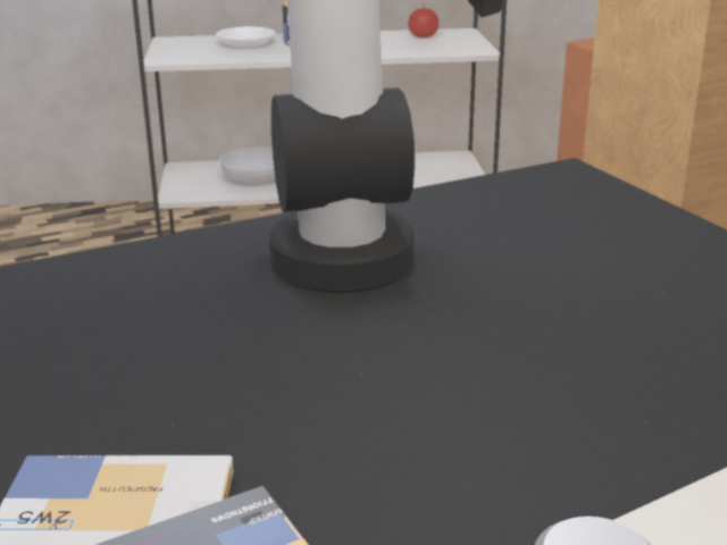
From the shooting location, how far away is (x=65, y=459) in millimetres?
669

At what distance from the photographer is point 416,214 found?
1096mm

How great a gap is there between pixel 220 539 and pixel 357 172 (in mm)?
577

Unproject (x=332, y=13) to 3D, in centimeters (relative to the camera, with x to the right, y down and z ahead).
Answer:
(-2.7, -22.6, 85.8)

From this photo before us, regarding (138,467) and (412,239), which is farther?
(412,239)

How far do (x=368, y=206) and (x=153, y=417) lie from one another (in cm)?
29.8

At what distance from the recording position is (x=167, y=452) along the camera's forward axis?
70.0 centimetres

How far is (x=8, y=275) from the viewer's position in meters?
0.962

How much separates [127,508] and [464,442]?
239 millimetres

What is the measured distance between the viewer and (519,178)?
3.917ft

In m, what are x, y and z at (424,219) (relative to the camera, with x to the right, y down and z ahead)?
(0.067, -0.058, 1.081)

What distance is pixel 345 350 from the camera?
82.7cm

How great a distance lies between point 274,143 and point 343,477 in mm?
388

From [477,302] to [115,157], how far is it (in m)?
2.164

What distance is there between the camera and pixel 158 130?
9.344 feet

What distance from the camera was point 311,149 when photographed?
2.866ft

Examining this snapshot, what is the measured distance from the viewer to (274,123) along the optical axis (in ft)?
3.050

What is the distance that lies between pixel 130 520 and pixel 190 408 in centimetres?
14.9

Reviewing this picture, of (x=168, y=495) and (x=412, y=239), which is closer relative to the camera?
(x=168, y=495)

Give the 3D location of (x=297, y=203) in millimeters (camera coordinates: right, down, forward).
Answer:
(-61, -63, 903)
